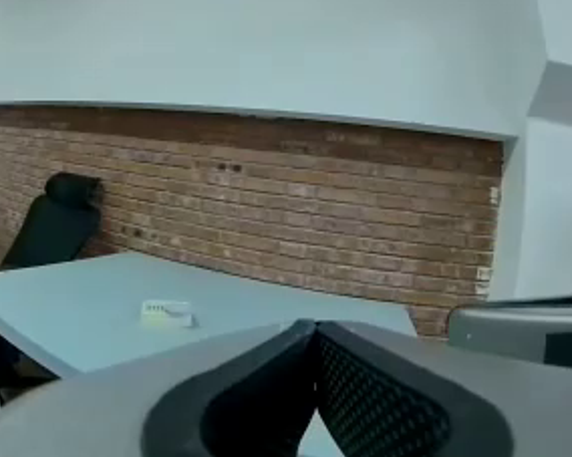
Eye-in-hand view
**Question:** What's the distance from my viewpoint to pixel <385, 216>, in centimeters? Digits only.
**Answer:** 111.1

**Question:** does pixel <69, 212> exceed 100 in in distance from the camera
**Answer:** No.

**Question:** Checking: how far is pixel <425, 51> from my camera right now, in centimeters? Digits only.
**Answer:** 90.3

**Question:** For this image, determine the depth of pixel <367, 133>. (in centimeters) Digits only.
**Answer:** 110.5

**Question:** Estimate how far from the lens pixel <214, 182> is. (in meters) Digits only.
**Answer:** 1.260

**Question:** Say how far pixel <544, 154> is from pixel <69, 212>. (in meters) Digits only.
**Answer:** 1.941

